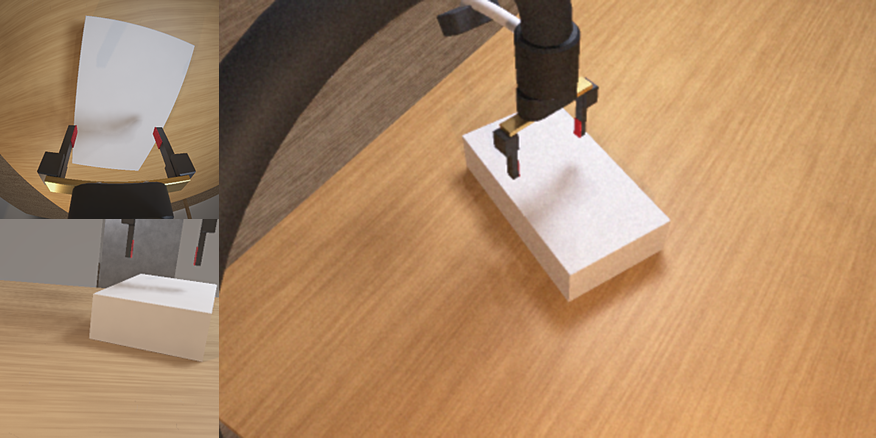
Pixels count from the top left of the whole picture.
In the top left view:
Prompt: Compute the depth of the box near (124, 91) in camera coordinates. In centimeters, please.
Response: 17.6 cm

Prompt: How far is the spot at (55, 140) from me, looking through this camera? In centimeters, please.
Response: 30.1 cm

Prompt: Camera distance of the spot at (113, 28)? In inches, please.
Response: 5.3 in

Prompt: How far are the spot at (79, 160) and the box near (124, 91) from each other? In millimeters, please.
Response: 162 mm

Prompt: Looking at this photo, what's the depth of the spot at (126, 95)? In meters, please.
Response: 0.179 m

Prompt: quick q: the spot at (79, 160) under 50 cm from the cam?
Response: yes

